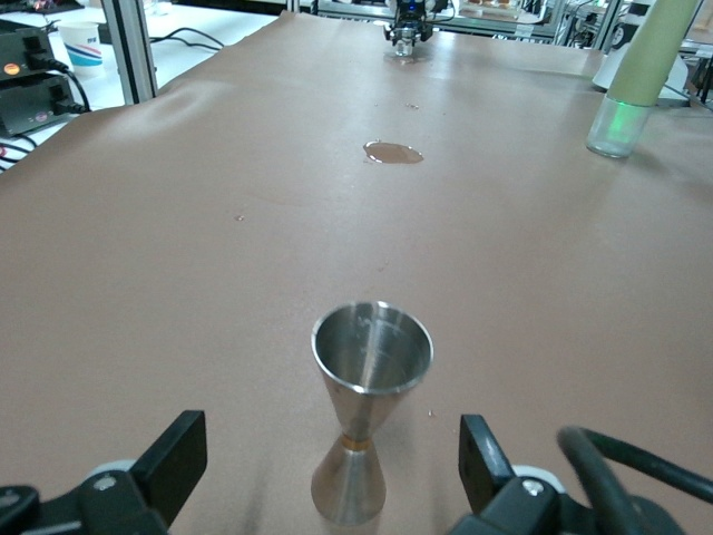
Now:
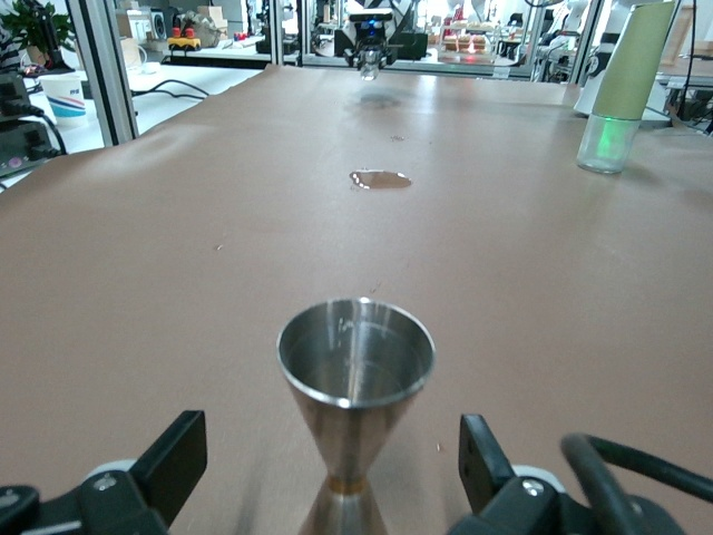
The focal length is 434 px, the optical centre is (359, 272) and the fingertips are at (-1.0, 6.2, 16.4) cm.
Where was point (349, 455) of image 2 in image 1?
[360, 422]
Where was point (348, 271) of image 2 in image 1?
[359, 249]
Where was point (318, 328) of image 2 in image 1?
[342, 324]
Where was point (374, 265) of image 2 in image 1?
[384, 244]
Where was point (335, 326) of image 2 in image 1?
[355, 322]
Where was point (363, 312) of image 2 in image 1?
[380, 313]
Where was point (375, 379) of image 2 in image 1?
[385, 365]
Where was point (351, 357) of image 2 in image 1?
[367, 346]
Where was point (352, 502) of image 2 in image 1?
[359, 455]
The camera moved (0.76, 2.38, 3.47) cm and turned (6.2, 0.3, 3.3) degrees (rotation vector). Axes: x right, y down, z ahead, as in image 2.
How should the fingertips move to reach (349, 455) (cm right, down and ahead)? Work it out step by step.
Match in image 1: (360, 422)
Lens distortion: small
With the camera's turn undone = (360, 422) rotated by (-6.2, -0.3, -3.3) degrees = (368, 477)
Parallax in y = 477 - 455 = 22 px
Pixels from centre = 477 - 272 = 205 px
Depth = (focal length * move down - pixels from centre * move ahead) / parallax = (434 * 2.38 - 205 * 3.47) / 22 = (1032.92 - 711.35) / 22 = 321.57 / 22 = 14.6 cm
Right of the camera = (x - centre x) * depth / focal length = (349 - 359) * 14.6 / 434 = -0.3 cm
Down from the camera = (y - centre y) * depth / focal length = (455 - 272) * 14.6 / 434 = 6.2 cm
From the fingertips = (right, down, depth) - fingertips = (-0.3, 6.2, 14.6) - (-1.0, 6.2, 16.4) = (0.7, 0.0, -1.8) cm
If I closed now, would that point be between the fingertips? yes
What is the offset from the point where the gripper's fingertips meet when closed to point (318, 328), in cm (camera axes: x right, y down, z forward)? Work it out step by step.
Match in image 1: (342, 324)
Lens distortion: small
With the camera's turn undone = (342, 324) rotated by (-6.2, -0.3, -3.3) degrees = (344, 373)
Parallax in y = 373 - 328 = 45 px
Pixels from centre = 373 - 272 = 101 px
Depth = (focal length * move down - pixels from centre * move ahead) / parallax = (434 * 2.38 - 101 * 3.47) / 45 = (1032.92 - 350.47) / 45 = 682.45 / 45 = 15.2 cm
Right of the camera = (x - centre x) * depth / focal length = (318 - 359) * 15.2 / 434 = -1.4 cm
Down from the camera = (y - centre y) * depth / focal length = (328 - 272) * 15.2 / 434 = 2.0 cm
From the fingertips = (right, down, depth) - fingertips = (-1.4, 2.0, 15.2) - (-1.0, 6.2, 16.4) = (-0.4, -4.2, -1.2) cm
If I closed now, would that point be between the fingertips? no
